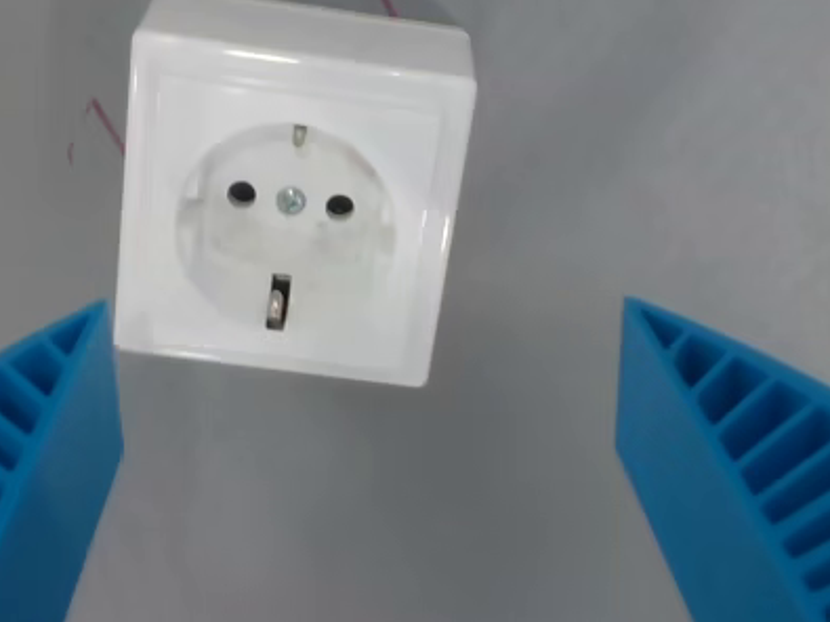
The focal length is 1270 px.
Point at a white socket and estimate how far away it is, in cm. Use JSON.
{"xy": [297, 133], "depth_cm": 22.7}
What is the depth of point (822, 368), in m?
0.29
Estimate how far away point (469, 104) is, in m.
0.22
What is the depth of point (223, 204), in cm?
24.3
